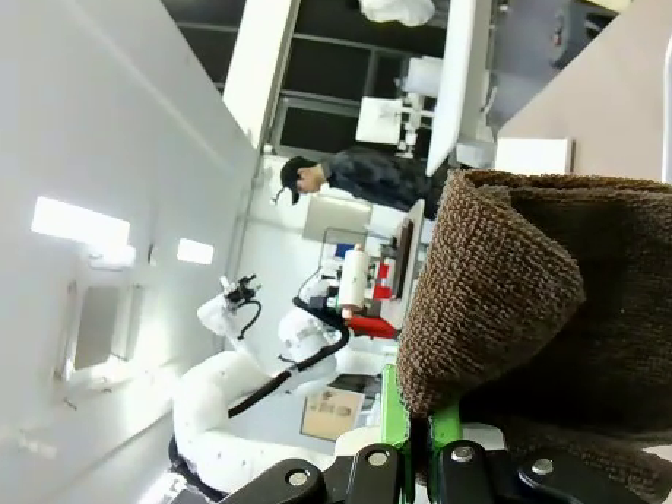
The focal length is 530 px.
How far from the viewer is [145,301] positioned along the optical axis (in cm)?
380.6

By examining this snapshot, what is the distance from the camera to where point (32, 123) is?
2079 mm

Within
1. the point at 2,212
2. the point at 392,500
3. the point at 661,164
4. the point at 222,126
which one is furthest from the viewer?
the point at 222,126

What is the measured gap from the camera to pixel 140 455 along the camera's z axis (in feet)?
13.32

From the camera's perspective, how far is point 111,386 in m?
3.39

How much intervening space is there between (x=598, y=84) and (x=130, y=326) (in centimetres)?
355.5

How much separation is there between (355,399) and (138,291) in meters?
1.73

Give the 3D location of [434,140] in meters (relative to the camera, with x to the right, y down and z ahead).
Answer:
(0.448, -0.499, 2.345)

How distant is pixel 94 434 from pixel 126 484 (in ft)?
3.00

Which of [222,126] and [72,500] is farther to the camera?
[222,126]

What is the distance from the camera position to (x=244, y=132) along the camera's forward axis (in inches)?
240.00

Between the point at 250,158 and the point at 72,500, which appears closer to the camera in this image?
the point at 72,500

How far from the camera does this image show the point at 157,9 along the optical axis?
3061mm

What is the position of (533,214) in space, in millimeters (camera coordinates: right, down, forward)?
(47, -9, 121)

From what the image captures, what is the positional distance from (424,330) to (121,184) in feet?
10.99

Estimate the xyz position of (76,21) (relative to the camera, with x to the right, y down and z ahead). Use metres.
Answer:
(-1.259, -1.128, 2.220)

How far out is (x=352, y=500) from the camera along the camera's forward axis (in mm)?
91

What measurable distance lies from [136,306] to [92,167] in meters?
1.25

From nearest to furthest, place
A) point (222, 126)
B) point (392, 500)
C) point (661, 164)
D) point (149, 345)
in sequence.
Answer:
point (392, 500) < point (661, 164) < point (149, 345) < point (222, 126)

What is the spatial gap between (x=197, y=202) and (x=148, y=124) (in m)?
1.44

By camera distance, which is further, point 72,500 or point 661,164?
point 72,500

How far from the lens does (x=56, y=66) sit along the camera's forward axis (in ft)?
7.06

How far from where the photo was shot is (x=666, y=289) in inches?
4.68
